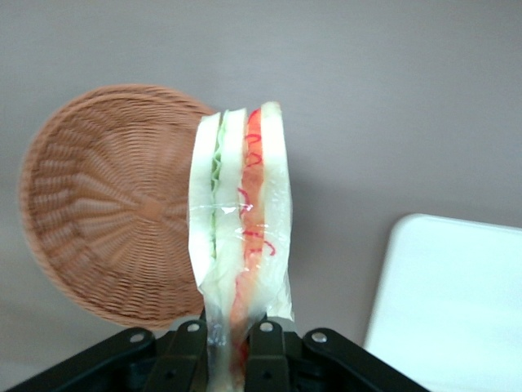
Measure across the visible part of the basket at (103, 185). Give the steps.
Physical size ~ 28.2 cm
Edge pixels: (107, 319), (120, 85)
Apparent size = sqrt((120 - 107)**2 + (319 - 85)**2) = 234 px
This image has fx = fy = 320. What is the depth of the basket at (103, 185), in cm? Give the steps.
Depth = focal length * physical size / apparent size = 320 * 28.2 / 234 = 38.6 cm
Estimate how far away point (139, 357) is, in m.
0.104
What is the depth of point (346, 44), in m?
0.374
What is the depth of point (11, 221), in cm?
43.4
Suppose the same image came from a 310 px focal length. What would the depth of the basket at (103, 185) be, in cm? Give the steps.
Depth = focal length * physical size / apparent size = 310 * 28.2 / 234 = 37.4 cm
